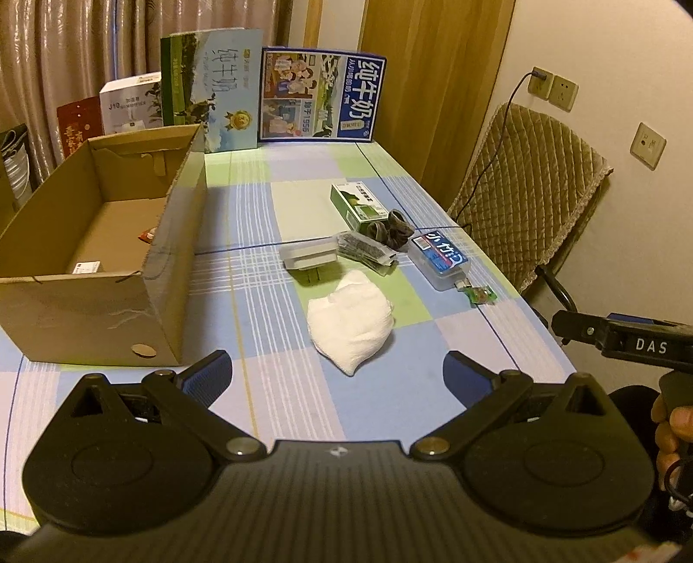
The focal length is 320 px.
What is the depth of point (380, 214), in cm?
47.8
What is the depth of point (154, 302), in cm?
22.6
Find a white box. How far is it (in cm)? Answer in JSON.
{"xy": [131, 102], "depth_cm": 47.5}
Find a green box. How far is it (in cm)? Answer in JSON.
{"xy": [359, 208], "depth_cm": 48.3}
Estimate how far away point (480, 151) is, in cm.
92.6
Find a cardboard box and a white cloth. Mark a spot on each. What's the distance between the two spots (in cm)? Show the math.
Cardboard box: at (121, 186), depth: about 45.5 cm
White cloth: at (350, 323), depth: about 32.1 cm
Gap across the image: about 43.7 cm
Depth gap = 45.5 - 32.1 = 13.4 cm
Straight-line distance = sqrt(gap across the image^2 + depth gap^2) = sqrt(43.7^2 + 13.4^2) = 45.7 cm
